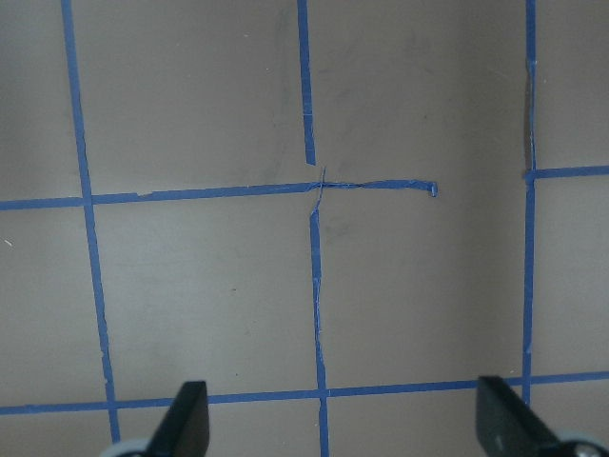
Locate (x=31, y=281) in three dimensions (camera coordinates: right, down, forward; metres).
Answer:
(-0.306, 0.057, 0.493)

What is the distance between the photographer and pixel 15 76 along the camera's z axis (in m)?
0.464

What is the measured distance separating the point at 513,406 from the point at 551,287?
1.425ft

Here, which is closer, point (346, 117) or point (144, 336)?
point (346, 117)

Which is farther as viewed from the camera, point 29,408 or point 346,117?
point 29,408

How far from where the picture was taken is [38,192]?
48.0 cm

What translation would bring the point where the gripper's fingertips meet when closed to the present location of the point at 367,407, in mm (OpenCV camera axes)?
(60, 148, 355)

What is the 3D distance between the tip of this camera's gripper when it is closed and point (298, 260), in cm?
33.3

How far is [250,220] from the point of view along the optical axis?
486 mm

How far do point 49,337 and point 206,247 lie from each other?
211 millimetres

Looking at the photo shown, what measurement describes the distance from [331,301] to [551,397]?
28.3cm

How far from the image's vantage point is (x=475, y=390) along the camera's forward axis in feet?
1.682

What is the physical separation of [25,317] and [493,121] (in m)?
0.562

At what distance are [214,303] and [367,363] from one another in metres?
0.188

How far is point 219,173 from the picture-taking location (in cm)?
47.9

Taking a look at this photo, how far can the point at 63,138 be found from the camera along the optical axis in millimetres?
473

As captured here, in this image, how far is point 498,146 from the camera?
1.563ft

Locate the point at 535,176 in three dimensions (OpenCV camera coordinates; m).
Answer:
(0.250, -0.058, 0.481)

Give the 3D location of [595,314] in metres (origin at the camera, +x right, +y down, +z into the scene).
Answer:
(0.330, 0.096, 0.502)

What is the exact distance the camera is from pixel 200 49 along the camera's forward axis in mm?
461

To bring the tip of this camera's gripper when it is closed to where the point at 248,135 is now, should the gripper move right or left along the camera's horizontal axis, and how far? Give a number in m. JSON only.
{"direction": "left", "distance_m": 0.073}

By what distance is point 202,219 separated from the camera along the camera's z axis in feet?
1.592

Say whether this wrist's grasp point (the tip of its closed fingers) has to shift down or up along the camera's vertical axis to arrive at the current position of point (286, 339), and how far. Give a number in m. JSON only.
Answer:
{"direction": "down", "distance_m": 0.067}

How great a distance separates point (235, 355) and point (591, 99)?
480 millimetres

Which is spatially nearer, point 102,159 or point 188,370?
point 102,159
